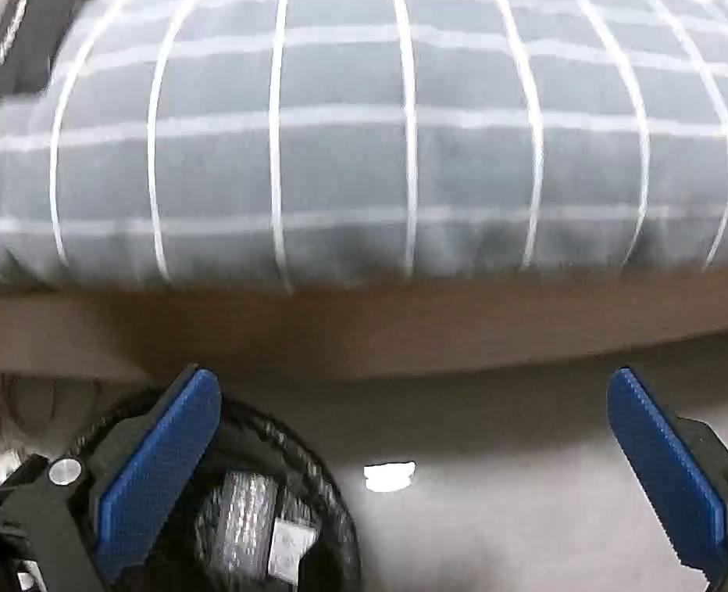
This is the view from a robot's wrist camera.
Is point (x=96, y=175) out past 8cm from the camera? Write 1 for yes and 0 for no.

1

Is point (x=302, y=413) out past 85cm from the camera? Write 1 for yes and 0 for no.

0

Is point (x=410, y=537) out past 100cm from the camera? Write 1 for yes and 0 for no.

0

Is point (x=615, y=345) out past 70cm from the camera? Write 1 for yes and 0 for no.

0

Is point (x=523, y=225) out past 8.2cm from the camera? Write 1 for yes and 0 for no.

1

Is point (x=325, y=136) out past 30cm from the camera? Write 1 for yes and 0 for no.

0

